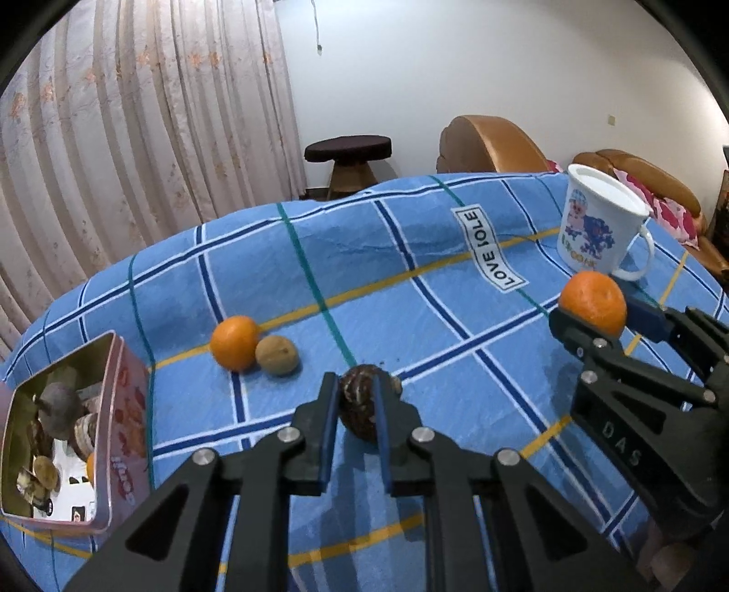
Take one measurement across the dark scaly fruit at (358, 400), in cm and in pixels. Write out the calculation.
Real span: about 3.6 cm
Opposite edges: (356, 436), (361, 364)
Apparent span = sqrt((361 - 356)^2 + (436 - 364)^2) = 72 px
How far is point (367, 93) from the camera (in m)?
1.708
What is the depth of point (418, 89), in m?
1.638
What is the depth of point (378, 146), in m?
1.583
